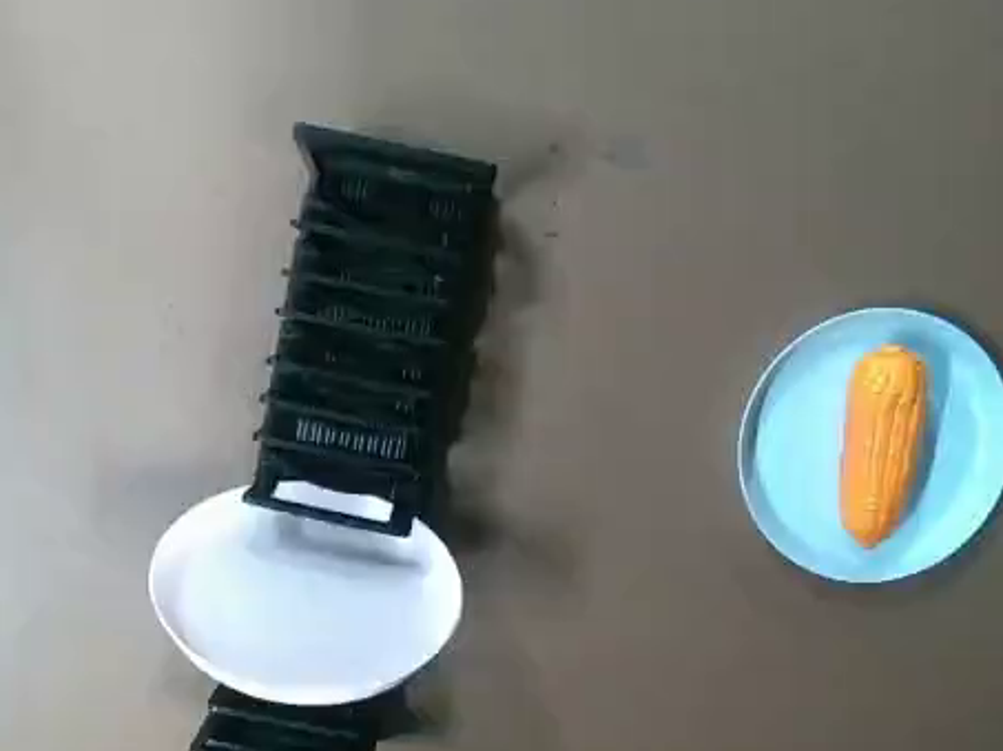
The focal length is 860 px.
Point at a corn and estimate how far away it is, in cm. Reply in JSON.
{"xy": [882, 444], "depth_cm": 54.9}
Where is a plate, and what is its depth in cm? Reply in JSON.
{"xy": [793, 461], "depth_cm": 58.9}
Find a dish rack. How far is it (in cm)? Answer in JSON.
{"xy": [373, 340], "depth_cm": 54.7}
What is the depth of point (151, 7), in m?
0.550
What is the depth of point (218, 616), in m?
0.500
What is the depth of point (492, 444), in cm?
59.4
